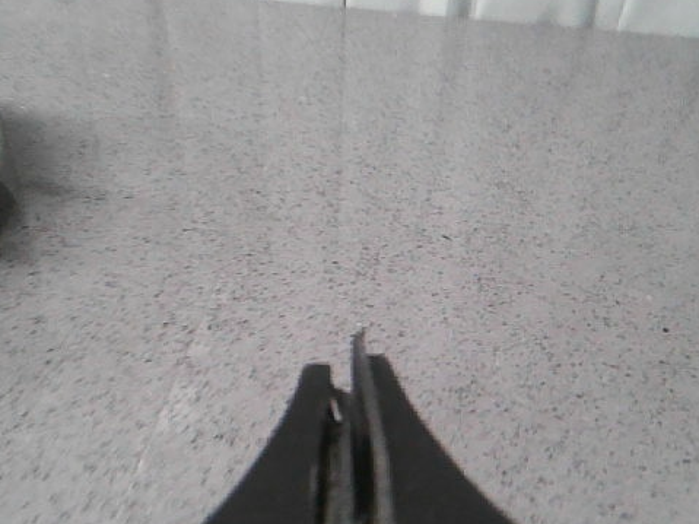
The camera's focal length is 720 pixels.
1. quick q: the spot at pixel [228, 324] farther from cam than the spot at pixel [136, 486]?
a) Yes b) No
a) Yes
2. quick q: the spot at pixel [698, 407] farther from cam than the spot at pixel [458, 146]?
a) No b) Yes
a) No
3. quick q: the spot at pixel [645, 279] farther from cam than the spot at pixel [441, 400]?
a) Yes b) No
a) Yes
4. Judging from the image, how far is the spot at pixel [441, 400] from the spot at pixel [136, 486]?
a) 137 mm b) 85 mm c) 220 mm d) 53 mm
a) 137 mm
